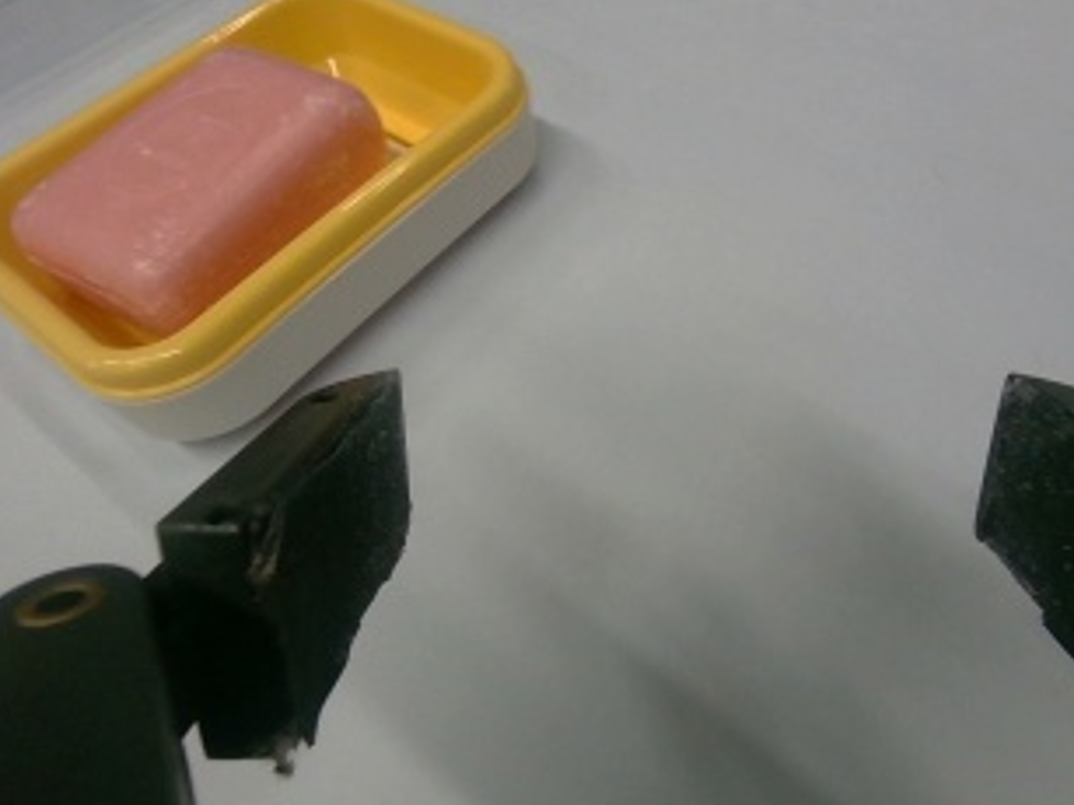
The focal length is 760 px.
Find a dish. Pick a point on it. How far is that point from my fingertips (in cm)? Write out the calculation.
Where the fingertips would meet: pixel (678, 428), depth ≈ 11.2 cm
Dish: pixel (134, 372), depth ≈ 15.1 cm
Ahead = object depth - fingertip depth = 15.1 - 11.2 = 3.9 cm
Right of the fingertips ≈ -10.6 cm
Down from the fingertips ≈ -0.9 cm
Straight-line distance = √(ahead² + right² + down²) = √(3.9² + (-10.6)² + (-0.9)²) = 11.3 cm
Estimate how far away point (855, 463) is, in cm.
17.1
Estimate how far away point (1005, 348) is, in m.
0.186
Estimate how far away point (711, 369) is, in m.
0.187
